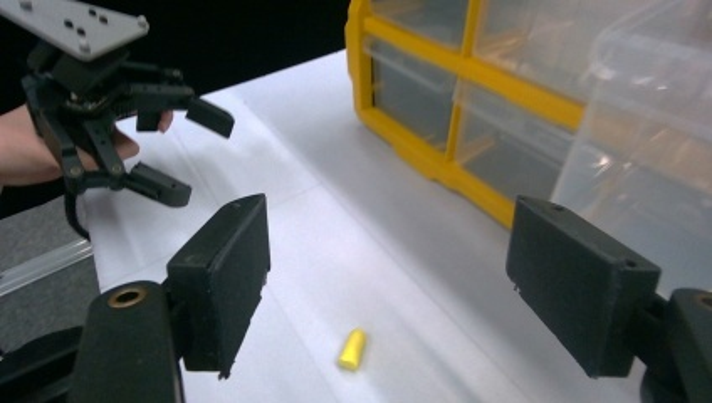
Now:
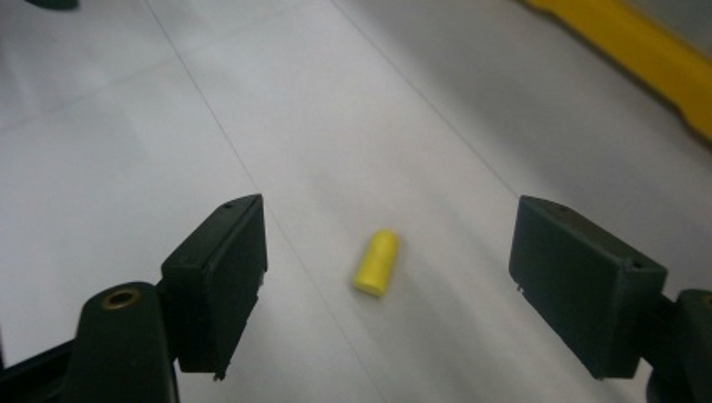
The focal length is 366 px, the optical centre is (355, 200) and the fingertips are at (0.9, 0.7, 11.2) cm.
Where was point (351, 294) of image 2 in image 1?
[336, 370]
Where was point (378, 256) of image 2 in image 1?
[354, 344]
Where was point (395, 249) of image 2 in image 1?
[364, 340]
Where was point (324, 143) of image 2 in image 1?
[321, 277]
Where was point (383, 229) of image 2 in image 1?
[357, 328]
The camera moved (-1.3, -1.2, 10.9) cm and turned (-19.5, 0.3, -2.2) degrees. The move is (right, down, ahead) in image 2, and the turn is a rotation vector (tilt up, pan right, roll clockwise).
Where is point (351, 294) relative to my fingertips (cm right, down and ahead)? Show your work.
Same point in image 1: (336, 370)
Lens distortion: small
With the camera's turn undone = (336, 370) rotated by (19.5, -0.3, 2.2) degrees = (332, 234)
Parallax in y = 234 - 294 = -60 px
Pixels from centre = 234 - 200 = 34 px
Depth = (focal length × move down - pixels from centre × move ahead) / parallax = (366 × (-1.2) - 34 × 10.9) / (-60) = (-439.2 - 370.6) / (-60) = -809.8 / (-60) = 13.5 cm
Right of the camera = (x - centre x) × depth / focal length = (351 - 355) × 13.5 / 366 = -0.1 cm
Down from the camera = (y - centre y) × depth / focal length = (294 - 200) × 13.5 / 366 = 3.5 cm
Offset = (right, down, depth) - fingertips = (-0.1, 3.5, 13.5) - (0.9, 0.7, 11.2) = (-1.0, 2.8, 2.3) cm
Is that point where the fingertips would close? no
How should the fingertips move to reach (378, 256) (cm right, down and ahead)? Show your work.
Same point in image 1: (354, 344)
Lens distortion: small
With the camera's turn undone = (354, 344) rotated by (19.5, -0.3, 2.2) degrees = (349, 212)
Parallax in y = 212 - 256 = -44 px
Pixels from centre = 212 - 200 = 12 px
Depth = (focal length × move down - pixels from centre × move ahead) / parallax = (366 × (-1.2) - 12 × 10.9) / (-44) = (-439.2 - 130.8) / (-44) = -570 / (-44) = 13.0 cm
Right of the camera = (x - centre x) × depth / focal length = (378 - 355) × 13.0 / 366 = 0.8 cm
Down from the camera = (y - centre y) × depth / focal length = (256 - 200) × 13.0 / 366 = 2.0 cm
Offset = (right, down, depth) - fingertips = (0.8, 2.0, 13.0) - (0.9, 0.7, 11.2) = (-0.1, 1.3, 1.8) cm
Is that point where the fingertips would close? no
